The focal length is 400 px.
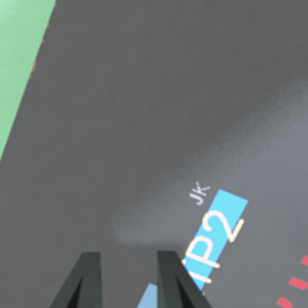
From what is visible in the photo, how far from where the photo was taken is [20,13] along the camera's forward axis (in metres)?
0.117

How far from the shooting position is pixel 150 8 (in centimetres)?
10.7

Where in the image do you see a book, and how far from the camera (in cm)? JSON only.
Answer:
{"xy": [244, 149], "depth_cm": 12.0}

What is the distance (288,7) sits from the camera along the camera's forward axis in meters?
0.110

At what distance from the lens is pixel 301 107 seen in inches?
4.61

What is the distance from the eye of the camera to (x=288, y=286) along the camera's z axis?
13.3 cm

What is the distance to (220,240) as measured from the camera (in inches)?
5.00
